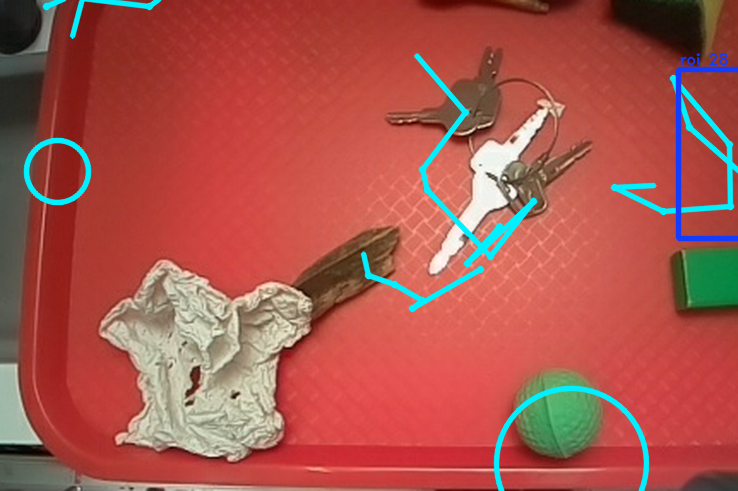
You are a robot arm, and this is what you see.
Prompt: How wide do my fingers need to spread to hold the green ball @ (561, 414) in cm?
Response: 4.0 centimeters

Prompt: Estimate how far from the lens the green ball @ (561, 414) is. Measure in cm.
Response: 25.7 centimeters

